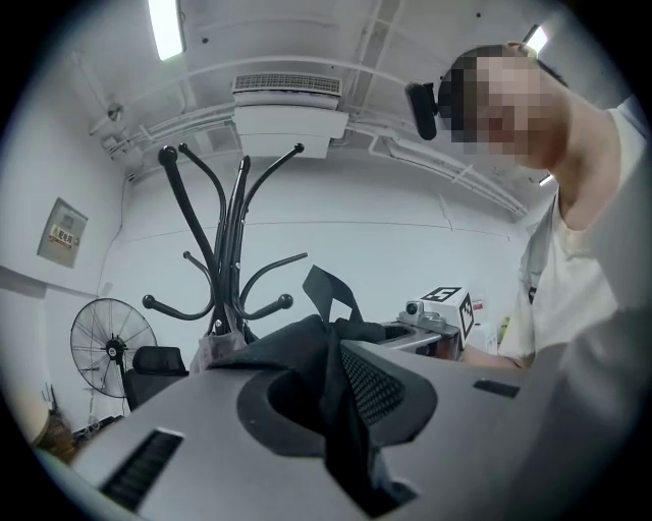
Check whether the spot at 288,185 lies at a greater depth than the black coat rack @ 231,235. True or false?
True.

Work out how far the spot at 440,233 is from the camera's viewpoint. Round it.
6 feet.

i need the depth for the spot at 184,268
Round it.
4 feet.

How far is the spot at 400,182 from where the picture was taken? Round it.
6 feet.

Tell me the distance between the spot at 397,223 and the black coat rack @ 231,235. Round it.
5 feet.

Which is at a greater distance from the camera, the spot at 274,258 or the spot at 397,223?
The spot at 397,223.

I want to know how far the spot at 184,268 is from the spot at 440,233. Round it.
9 feet.

